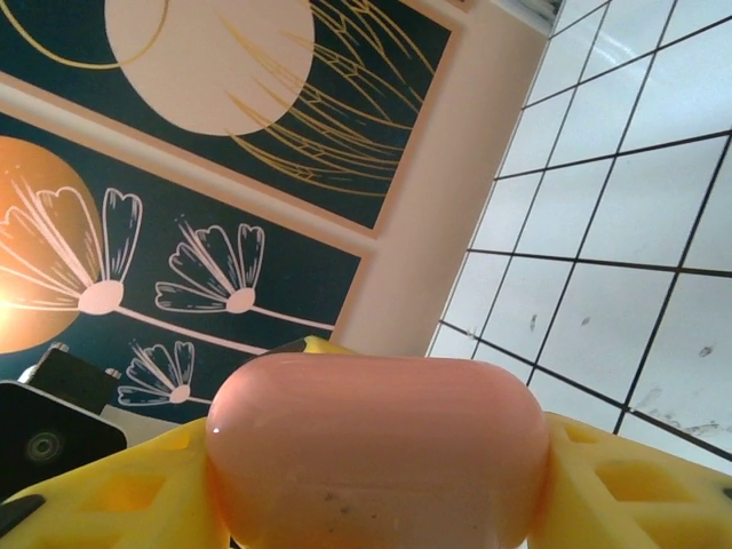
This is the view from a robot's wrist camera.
From where the camera stands, is the pink case at (372, 446) or the point at (328, 296) closer?
Answer: The pink case at (372, 446).
How far away from the viewer does the point at (615, 311) sit? In inches, please.
Answer: About 13.4 inches.
camera to the point at (503, 192) distance pls
In inches, please.
Answer: About 22.2 inches.
the depth at the point at (261, 227)? In inches, please.
Answer: About 24.0 inches.
Checking: how far is the pink case at (372, 446) from the point at (261, 227)? In inches, please.
Answer: About 22.3 inches.
How do the point at (335, 372) and the point at (427, 148) compare, which is closer to the camera?
Answer: The point at (335, 372).
So how far away from us is the point at (462, 32) in this picture? In inches, please.
Answer: About 25.5 inches.
